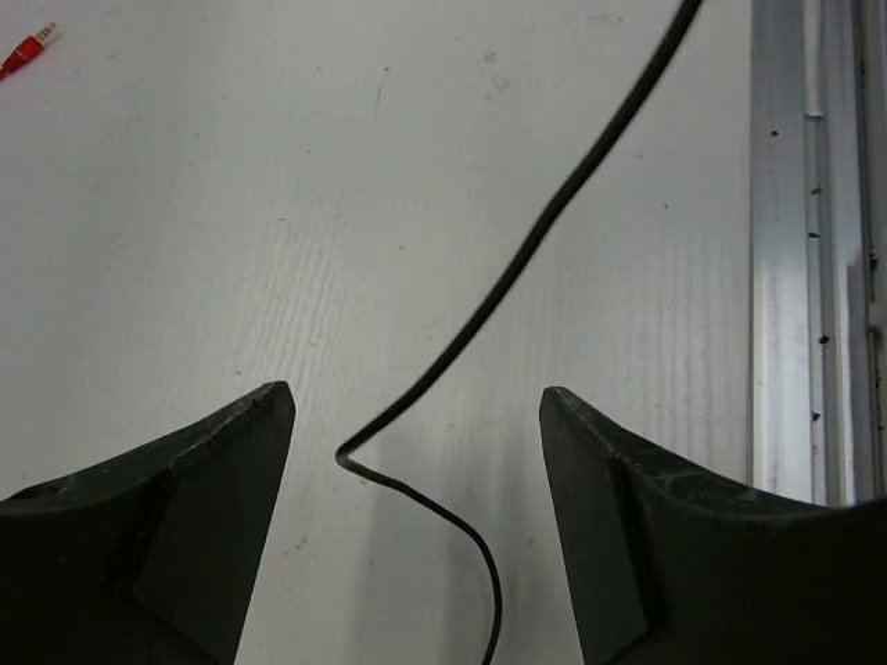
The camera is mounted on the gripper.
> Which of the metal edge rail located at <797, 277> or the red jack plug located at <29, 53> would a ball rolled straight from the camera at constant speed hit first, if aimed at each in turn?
the metal edge rail
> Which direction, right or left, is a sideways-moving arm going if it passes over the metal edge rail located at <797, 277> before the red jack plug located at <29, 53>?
left
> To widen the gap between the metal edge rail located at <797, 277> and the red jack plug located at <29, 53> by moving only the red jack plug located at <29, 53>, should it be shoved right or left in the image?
left
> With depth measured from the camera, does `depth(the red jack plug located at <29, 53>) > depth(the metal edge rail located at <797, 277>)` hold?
yes
